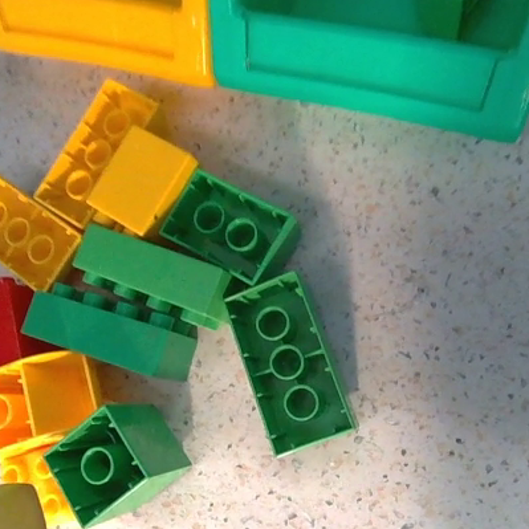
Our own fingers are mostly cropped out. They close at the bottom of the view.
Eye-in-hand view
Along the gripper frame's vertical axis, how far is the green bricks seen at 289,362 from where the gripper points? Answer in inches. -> 1.3 inches down
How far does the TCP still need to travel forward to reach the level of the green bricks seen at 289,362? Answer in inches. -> 4.1 inches
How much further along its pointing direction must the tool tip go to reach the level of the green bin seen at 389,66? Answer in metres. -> 0.137 metres
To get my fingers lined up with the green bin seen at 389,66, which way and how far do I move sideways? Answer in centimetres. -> 3.5 centimetres right
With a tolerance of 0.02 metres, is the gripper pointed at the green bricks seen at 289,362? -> nope
